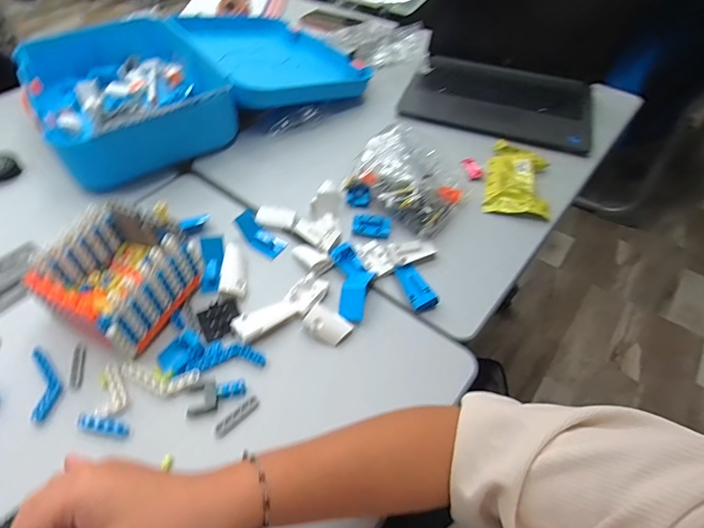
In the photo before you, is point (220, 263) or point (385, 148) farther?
point (385, 148)

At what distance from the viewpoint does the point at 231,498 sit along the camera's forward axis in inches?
9.37

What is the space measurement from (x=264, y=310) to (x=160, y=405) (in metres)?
0.142

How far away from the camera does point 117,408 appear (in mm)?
377

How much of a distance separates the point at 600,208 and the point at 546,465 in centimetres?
149.0

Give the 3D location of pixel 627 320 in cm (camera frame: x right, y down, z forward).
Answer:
(75.3, 15.6, 123.6)

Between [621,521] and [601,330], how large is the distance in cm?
114.1

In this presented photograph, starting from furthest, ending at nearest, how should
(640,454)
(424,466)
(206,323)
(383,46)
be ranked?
1. (383,46)
2. (206,323)
3. (424,466)
4. (640,454)

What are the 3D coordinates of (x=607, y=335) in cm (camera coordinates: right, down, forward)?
(69.6, 19.6, 122.6)

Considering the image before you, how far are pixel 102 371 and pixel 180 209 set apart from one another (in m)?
0.269

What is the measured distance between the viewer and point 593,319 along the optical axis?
1.245 metres

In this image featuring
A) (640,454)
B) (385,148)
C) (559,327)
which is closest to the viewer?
(640,454)

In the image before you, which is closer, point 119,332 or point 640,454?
point 640,454

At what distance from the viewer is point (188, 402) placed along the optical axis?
1.282ft

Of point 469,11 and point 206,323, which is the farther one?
point 469,11

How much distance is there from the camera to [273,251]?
526 millimetres

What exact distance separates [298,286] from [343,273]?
0.197 ft

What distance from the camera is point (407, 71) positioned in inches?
32.26

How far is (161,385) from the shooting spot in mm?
395

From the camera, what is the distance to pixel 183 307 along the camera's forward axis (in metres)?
0.459

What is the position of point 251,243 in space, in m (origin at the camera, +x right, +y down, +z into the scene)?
(-0.134, -0.027, 0.528)

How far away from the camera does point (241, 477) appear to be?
250 mm

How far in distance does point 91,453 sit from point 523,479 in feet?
1.175
